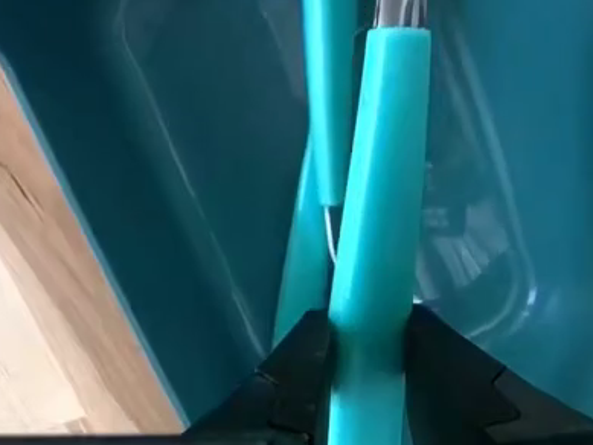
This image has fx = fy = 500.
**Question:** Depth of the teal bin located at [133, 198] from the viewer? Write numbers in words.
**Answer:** Seventeen centimetres.

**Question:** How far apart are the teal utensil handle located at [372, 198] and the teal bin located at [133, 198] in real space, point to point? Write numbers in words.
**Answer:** Ten centimetres.

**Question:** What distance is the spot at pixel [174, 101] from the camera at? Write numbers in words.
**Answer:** Eighteen centimetres.

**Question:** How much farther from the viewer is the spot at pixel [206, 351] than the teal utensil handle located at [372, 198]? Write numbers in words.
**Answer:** Eight centimetres.

